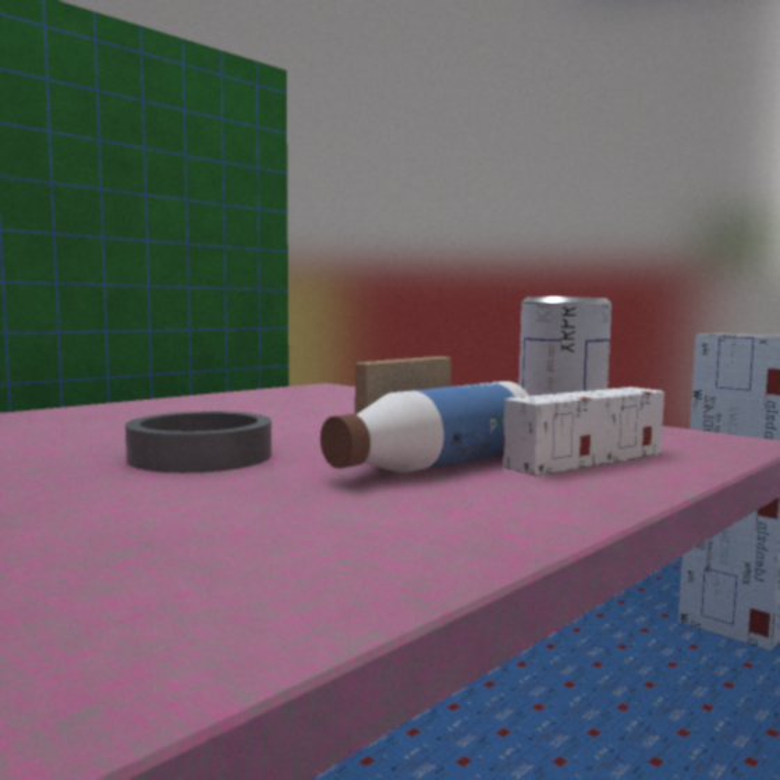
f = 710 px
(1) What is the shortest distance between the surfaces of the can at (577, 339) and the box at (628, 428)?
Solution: around 6.1 centimeters
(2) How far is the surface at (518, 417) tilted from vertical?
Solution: around 0°
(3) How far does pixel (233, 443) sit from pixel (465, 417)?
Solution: around 14.5 centimeters
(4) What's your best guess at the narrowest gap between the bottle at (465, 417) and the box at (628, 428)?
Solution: around 0.9 centimeters
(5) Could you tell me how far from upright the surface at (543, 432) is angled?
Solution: around 0°
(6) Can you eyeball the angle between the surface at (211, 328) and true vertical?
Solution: around 0°
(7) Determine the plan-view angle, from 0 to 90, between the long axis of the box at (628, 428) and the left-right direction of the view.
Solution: around 34°
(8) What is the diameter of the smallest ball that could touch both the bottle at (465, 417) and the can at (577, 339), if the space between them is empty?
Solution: around 8.6 centimeters
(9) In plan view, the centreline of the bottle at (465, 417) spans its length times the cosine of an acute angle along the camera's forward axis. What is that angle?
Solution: around 48°
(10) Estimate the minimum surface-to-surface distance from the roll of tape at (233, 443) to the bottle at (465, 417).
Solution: around 5.9 centimeters
